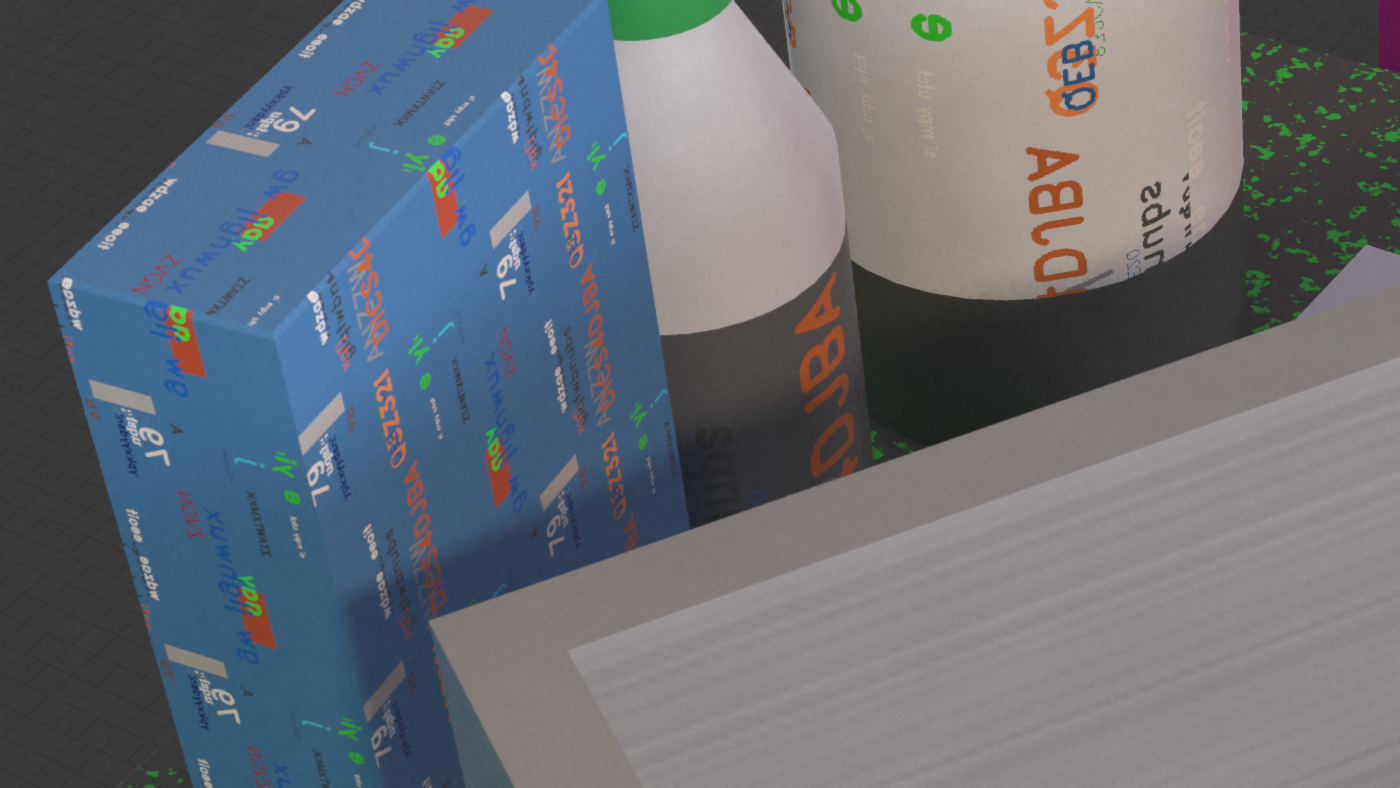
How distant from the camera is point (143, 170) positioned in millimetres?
2516

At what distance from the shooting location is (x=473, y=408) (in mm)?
521

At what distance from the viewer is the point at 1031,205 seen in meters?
0.671

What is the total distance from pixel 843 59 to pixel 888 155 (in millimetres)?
21

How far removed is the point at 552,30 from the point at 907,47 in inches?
5.76

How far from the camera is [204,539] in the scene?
1.662 feet

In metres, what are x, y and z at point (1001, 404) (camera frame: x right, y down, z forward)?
(0.059, 0.002, 0.702)

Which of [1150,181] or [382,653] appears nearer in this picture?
[382,653]

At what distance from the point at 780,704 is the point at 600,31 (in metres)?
0.128

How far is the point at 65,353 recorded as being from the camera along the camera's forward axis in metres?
2.355

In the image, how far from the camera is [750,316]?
0.601 meters

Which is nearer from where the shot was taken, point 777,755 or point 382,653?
point 777,755

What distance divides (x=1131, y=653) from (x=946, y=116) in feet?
0.707

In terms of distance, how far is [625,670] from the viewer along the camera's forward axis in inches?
17.00

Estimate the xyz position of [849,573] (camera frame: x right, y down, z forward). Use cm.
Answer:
(1.8, 2.2, 43.7)

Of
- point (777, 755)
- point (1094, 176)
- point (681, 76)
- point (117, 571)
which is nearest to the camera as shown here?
point (777, 755)

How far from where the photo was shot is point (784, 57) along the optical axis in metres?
2.533

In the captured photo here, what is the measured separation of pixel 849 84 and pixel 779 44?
1886mm

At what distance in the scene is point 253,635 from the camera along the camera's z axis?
20.28 inches

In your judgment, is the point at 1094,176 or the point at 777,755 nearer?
the point at 777,755

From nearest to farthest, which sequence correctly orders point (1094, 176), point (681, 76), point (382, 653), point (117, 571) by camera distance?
point (382, 653)
point (681, 76)
point (1094, 176)
point (117, 571)

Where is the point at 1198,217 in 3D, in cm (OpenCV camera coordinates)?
(9.7, -3.4, 69.0)

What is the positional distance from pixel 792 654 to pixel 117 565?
5.829ft
